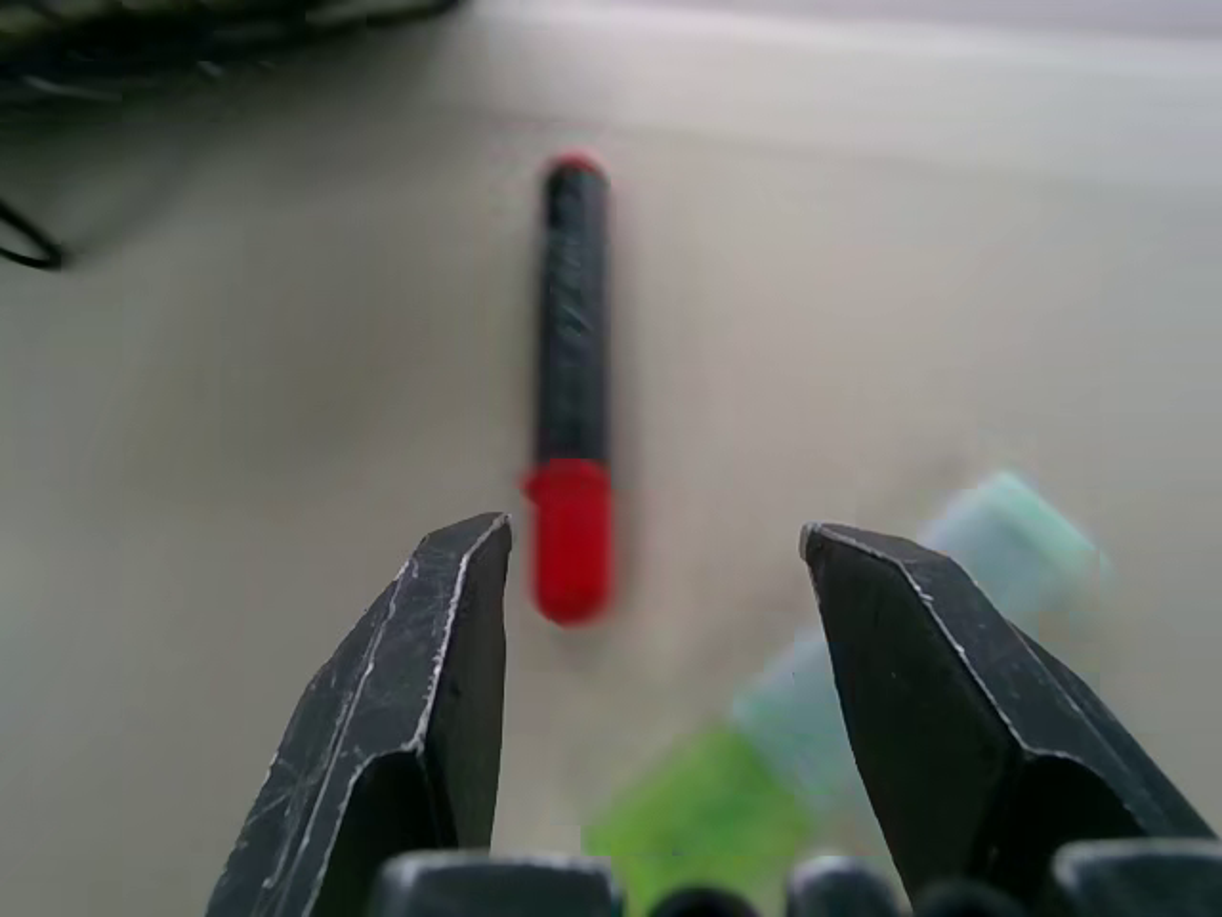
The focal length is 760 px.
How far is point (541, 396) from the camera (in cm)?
17.0
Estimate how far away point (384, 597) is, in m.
0.071
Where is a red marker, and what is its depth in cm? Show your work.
Pixel: (566, 486)
Edges: (539, 390), (606, 389)
Size in the image = √((606 - 539)² + (390 - 389)²) = 67 px
True size ≈ 1.5 cm
Depth = focal length × true size / size in the image = 760 × 1.5 / 67 = 17.0 cm
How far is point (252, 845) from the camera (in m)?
0.053
